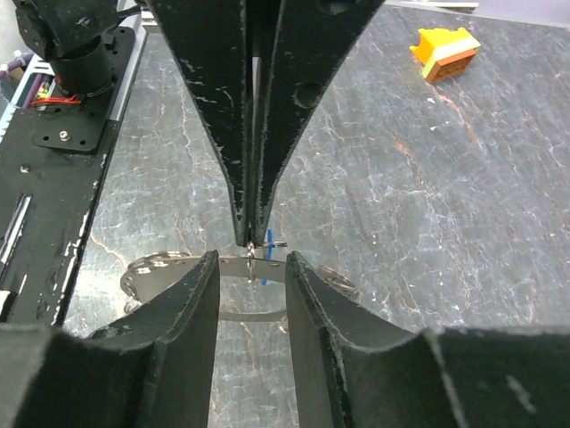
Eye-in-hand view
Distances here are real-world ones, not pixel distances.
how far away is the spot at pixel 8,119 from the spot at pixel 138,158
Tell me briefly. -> It comes to 6.2 inches.
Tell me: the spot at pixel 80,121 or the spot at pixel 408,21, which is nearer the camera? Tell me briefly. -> Should be the spot at pixel 80,121.
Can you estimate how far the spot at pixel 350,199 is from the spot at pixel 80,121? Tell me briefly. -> Best guess: 12.3 inches.
